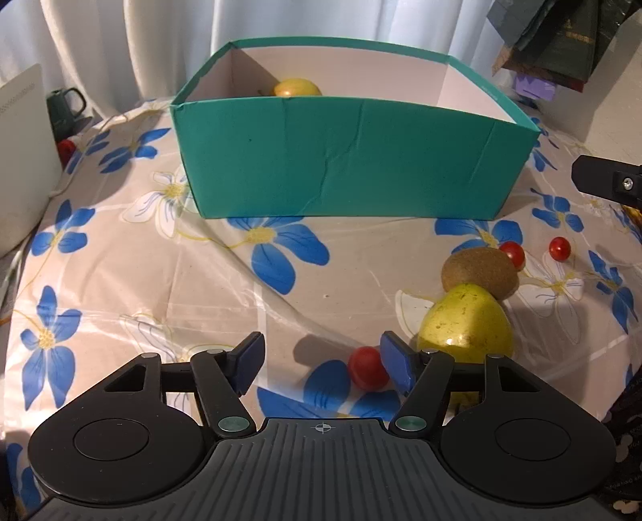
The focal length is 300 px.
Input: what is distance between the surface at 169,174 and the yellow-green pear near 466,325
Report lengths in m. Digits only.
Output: 0.296
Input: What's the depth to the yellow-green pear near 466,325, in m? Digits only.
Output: 0.144
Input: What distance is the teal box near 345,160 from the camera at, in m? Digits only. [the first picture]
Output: 0.205
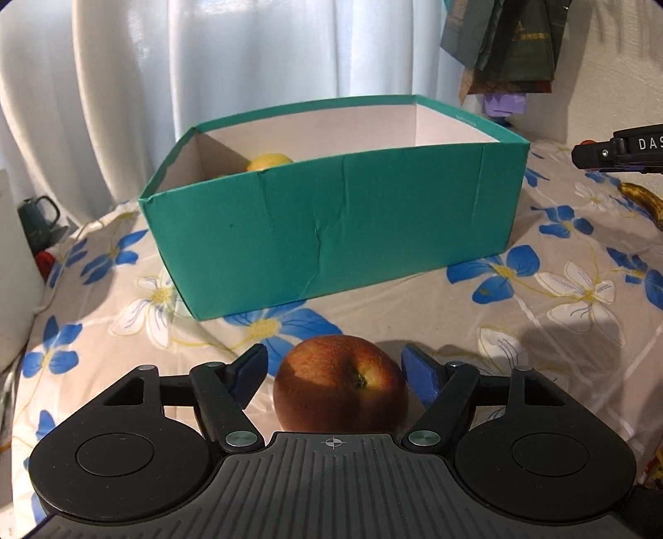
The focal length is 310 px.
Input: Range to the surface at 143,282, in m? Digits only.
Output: 0.263
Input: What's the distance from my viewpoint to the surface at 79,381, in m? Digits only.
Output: 0.179
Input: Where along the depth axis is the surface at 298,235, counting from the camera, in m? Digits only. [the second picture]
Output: 0.196
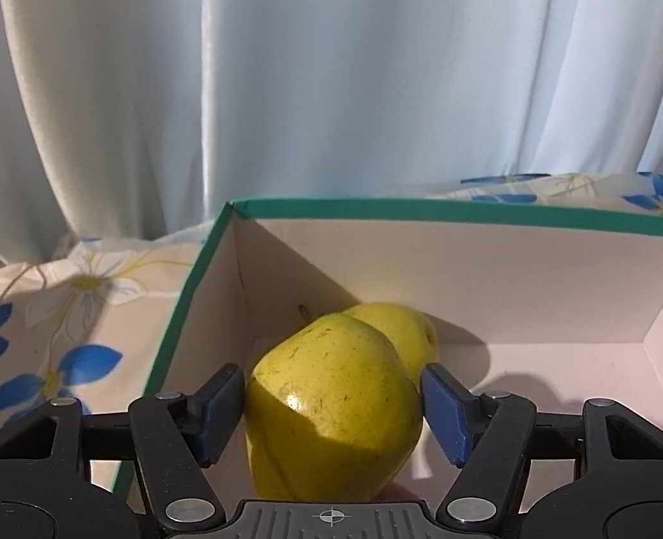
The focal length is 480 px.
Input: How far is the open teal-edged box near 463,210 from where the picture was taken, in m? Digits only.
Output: 0.237
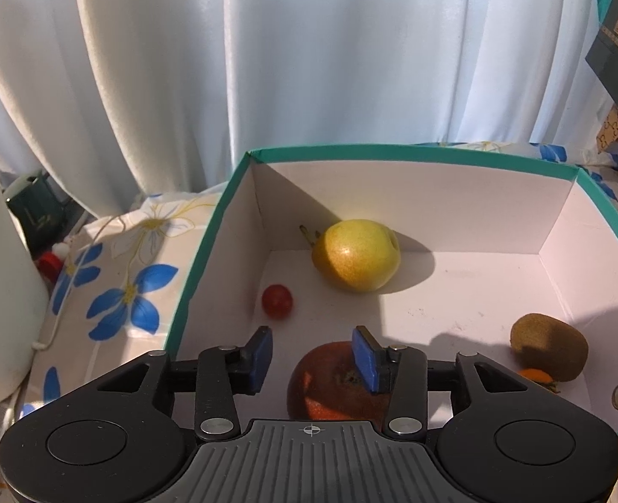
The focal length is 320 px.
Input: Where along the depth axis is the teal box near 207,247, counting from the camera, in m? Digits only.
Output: 0.165
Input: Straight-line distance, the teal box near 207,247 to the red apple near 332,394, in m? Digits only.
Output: 0.101
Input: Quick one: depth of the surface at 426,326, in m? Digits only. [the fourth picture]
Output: 0.233
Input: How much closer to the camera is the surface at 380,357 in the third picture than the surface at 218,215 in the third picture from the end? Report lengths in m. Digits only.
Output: 0.041
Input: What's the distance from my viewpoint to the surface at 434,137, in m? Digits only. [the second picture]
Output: 0.337
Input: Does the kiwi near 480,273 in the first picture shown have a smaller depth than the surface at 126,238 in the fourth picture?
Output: Yes
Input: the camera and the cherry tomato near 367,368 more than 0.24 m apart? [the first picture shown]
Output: No
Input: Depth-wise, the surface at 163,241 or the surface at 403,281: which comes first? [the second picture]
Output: surface at 163,241
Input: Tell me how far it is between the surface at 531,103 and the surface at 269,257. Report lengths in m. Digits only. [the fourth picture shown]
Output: 0.477
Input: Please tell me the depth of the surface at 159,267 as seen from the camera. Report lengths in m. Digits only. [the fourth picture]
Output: 0.297
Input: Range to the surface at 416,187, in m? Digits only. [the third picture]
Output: 0.466
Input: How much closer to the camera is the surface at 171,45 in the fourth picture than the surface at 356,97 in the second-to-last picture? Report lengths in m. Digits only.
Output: 0.119
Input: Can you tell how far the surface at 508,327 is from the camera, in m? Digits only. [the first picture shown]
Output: 0.147
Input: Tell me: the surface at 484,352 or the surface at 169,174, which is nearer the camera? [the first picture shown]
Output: surface at 484,352
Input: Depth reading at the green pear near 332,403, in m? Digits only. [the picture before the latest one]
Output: 0.121
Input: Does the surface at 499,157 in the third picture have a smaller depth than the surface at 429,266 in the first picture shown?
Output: No
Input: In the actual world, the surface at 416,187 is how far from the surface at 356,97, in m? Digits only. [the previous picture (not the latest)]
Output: 0.119
